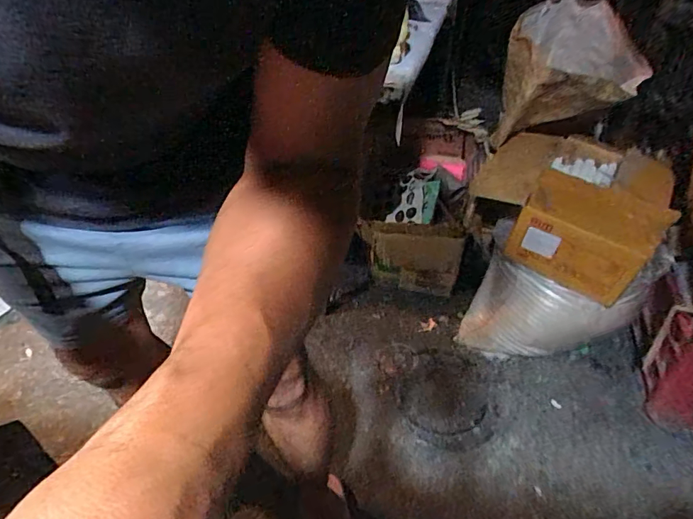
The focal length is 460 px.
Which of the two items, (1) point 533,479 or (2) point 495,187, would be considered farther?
(2) point 495,187

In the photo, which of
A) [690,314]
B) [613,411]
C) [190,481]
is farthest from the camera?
[613,411]

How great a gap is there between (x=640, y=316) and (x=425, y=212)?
54.3 centimetres

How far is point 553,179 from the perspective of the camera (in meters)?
1.098

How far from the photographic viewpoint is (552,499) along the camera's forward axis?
3.120 feet

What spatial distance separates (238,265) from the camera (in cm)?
23.6

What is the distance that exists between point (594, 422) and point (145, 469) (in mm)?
1135

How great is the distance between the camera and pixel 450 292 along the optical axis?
1286 mm

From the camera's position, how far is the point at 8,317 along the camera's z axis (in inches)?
49.43

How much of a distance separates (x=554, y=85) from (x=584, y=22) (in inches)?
13.39

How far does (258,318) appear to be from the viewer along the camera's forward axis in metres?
0.207

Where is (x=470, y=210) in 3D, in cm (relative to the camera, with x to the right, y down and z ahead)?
(30.2, -12.0, 113.8)

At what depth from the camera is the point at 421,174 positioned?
4.331 feet

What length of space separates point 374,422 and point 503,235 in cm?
54.9

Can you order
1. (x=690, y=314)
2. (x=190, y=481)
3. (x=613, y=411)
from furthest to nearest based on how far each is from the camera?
(x=613, y=411) → (x=690, y=314) → (x=190, y=481)

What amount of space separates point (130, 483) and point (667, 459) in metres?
1.193

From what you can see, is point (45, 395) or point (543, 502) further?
point (45, 395)

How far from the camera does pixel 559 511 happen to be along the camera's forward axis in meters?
0.937

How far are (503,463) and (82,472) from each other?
1022 mm

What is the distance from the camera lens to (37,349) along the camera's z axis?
118.5 centimetres

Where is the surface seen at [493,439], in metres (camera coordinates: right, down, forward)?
(0.326, 0.400, 1.038)

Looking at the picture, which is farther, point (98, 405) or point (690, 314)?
point (98, 405)

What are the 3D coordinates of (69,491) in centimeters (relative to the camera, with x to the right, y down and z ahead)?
(-7.9, 6.7, 13.0)
